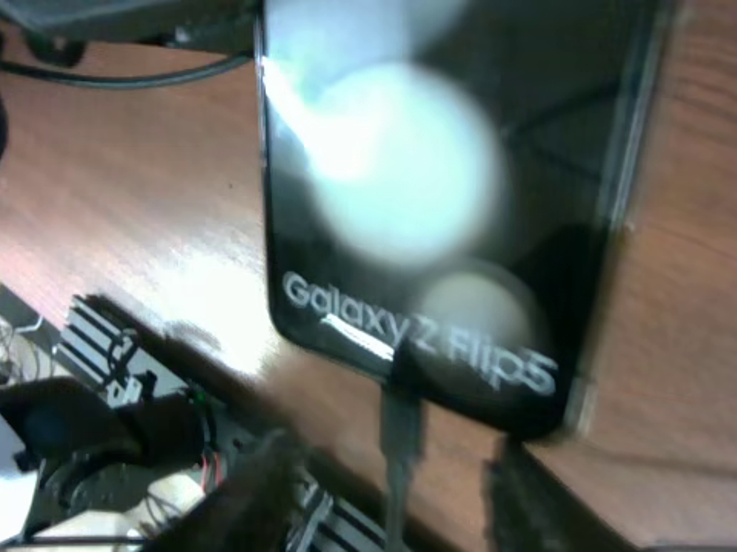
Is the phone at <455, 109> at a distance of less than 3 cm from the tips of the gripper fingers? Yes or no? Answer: No
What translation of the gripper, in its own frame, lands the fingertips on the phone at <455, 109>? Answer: Right 0.9 cm, up 6.2 cm, forward 1.0 cm
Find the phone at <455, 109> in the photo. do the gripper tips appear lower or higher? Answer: Lower
